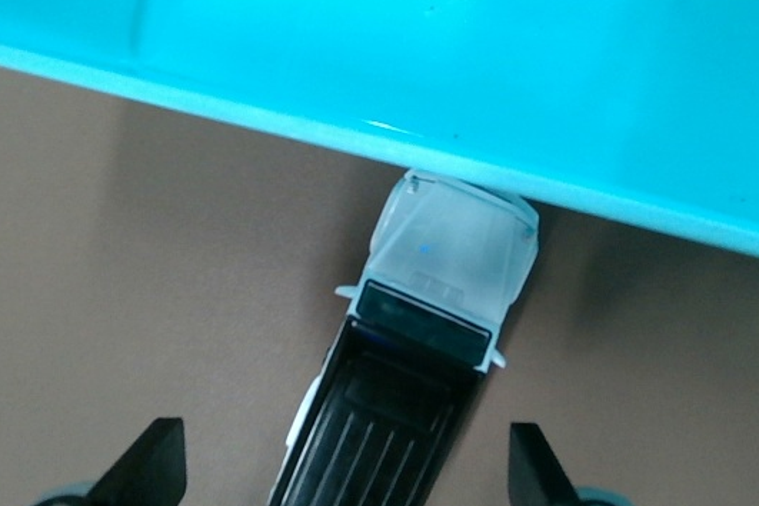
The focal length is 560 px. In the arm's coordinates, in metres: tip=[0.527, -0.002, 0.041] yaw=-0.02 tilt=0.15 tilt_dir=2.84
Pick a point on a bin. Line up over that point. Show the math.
Bin: pixel (528, 46)
Going straight down, the gripper lands at: (351, 433)
Gap right in the picture ≈ 0.056 m
Gap up in the picture ≈ 0.121 m
Picture right, in the arm's axes = (cos(yaw), sin(yaw)) = (cos(-0.02), sin(-0.02)) = (1.000, -0.020)
Picture up, in the arm's axes = (-sin(yaw), cos(yaw)) = (0.020, 1.000)
Move = gap right * picture right + gap up * picture up = 0.056 * (1.000, -0.020) + 0.121 * (0.020, 1.000) = (0.058, 0.120) m
New position = tip + move = (0.527, -0.002) + (0.058, 0.120) = (0.585, 0.118) m
Distance to move = sqrt(0.058^2 + 0.120^2) = 0.133 m
Lined up before moving (within 0.02 m)? 0.133 >= 0.02, so no
